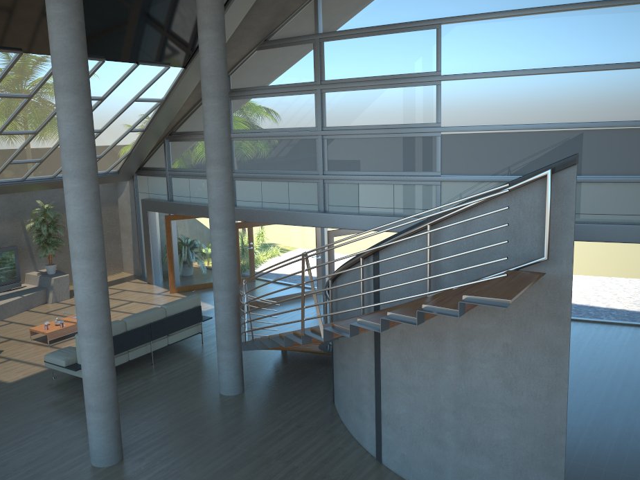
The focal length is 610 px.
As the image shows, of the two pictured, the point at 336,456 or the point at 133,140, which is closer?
the point at 336,456

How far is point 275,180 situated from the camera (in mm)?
13153

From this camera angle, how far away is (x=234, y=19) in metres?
11.2

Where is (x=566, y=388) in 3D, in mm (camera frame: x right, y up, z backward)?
(2196, -1324, -5502)

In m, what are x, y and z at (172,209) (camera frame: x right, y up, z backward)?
(-3.65, 0.75, -15.12)

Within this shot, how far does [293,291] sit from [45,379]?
19.6ft

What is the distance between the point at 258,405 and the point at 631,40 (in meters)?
7.97

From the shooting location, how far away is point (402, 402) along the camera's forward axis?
6.81 meters

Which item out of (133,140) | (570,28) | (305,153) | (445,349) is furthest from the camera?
(133,140)

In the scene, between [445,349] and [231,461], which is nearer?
[445,349]

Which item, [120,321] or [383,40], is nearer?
[120,321]

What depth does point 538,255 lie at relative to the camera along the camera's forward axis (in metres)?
5.44

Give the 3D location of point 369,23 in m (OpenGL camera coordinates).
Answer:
(0.92, 4.02, -11.40)

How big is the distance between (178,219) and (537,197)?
1117 centimetres

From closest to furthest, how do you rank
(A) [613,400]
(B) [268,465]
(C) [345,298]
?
(C) [345,298] → (B) [268,465] → (A) [613,400]

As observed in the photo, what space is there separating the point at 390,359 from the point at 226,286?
3.08 metres

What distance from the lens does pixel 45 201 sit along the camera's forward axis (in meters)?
15.6

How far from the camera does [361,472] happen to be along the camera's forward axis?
7115 millimetres

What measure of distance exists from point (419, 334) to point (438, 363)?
13.6 inches

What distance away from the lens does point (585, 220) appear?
1029 cm

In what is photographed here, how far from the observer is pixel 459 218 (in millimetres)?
5875

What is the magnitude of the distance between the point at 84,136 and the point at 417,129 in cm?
632

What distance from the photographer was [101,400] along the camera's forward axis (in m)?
7.22
